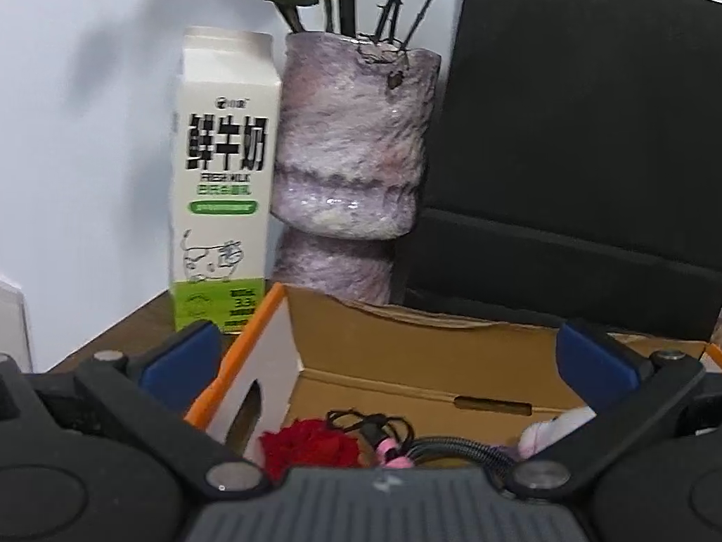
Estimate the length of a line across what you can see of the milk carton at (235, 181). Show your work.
True size: about 7.3 cm
Endpoints: (173, 177), (272, 184)
Size in pixels = sqrt((272 - 173)^2 + (184 - 177)^2) = 99 px
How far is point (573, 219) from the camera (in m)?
0.366
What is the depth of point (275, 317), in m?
0.316
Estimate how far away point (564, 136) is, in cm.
35.9
